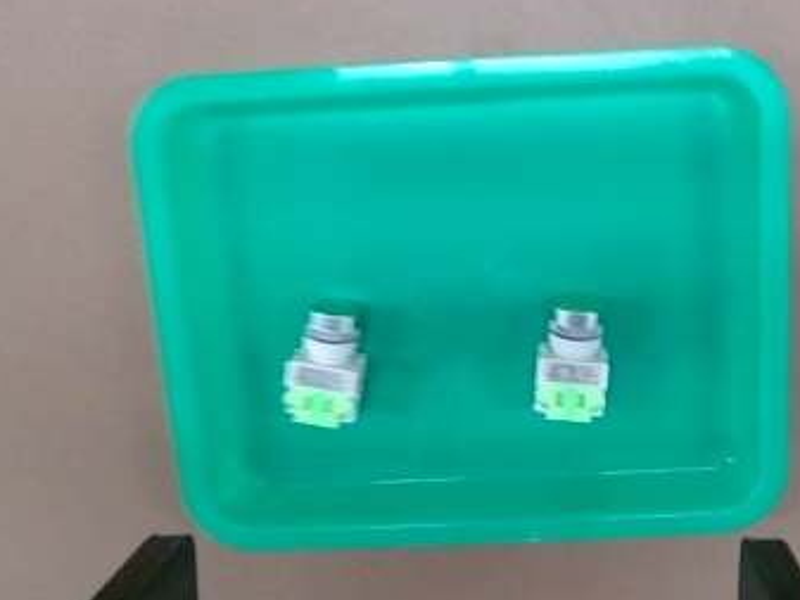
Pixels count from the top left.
How far in front of the end effector tip, along its axis, is the green tray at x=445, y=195, in inches?
=> 13.4
How far across, left or right, is the green tray from the jaws, in inches? Count right as positive.
=> -1.4
Up or down, and how much, to bring the fingers in line with the green tray in the wrist camera picture, in inches? Count down as positive.
=> -1.6
